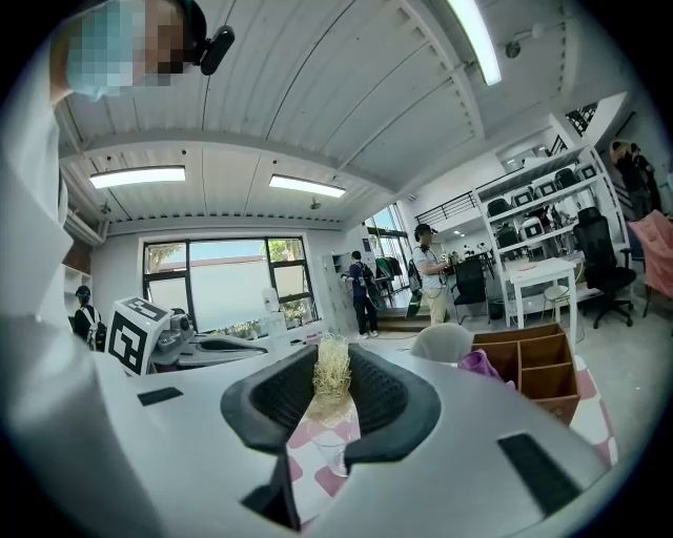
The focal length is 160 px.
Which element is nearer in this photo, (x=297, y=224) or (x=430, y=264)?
(x=430, y=264)

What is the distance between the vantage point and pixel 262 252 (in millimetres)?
3489

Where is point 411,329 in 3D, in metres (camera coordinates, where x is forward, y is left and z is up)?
(2.569, -1.377, -1.118)

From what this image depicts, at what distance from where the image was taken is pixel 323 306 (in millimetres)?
3486

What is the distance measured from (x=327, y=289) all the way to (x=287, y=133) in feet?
9.131

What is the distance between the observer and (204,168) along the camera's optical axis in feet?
5.053

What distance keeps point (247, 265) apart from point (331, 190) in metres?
2.373

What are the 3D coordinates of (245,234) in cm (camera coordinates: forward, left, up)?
(319.0, 195.6, 70.8)

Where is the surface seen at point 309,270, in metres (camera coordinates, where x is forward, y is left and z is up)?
(3.992, 0.633, -0.091)

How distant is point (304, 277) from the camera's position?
4.001m

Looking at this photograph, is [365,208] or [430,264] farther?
[365,208]

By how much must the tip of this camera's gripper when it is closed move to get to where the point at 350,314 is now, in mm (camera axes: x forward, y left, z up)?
(3392, -371, -1030)

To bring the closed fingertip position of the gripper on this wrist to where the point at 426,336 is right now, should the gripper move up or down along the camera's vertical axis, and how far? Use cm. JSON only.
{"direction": "down", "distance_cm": 29.5}

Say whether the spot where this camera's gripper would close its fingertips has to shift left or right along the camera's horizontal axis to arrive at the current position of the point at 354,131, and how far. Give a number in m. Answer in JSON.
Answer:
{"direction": "right", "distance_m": 0.270}

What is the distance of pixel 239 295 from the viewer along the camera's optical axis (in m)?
2.990

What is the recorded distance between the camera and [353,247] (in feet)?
15.652

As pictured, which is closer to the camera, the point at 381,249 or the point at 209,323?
the point at 209,323

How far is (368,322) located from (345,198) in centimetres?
274.3

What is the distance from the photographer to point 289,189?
260.4cm

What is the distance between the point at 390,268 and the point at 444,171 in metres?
3.203

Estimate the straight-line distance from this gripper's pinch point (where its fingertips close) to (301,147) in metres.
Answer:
2.381

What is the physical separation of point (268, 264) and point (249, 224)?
98.9 cm

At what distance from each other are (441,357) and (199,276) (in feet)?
12.341

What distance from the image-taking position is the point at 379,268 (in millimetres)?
4991

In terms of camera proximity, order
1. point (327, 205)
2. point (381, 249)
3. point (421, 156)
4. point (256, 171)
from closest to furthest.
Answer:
point (256, 171)
point (421, 156)
point (327, 205)
point (381, 249)

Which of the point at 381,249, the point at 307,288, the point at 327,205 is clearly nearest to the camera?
the point at 327,205

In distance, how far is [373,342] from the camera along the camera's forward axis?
2.664m
